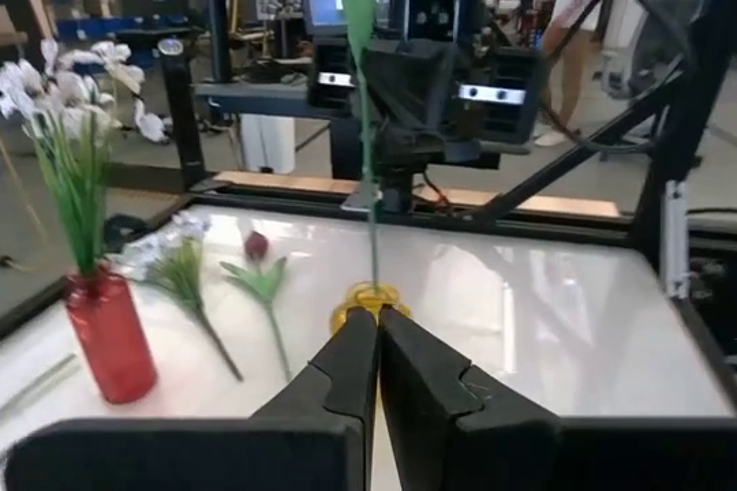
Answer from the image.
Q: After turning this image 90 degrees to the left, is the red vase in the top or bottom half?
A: bottom
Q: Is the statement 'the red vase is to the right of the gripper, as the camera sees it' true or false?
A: false
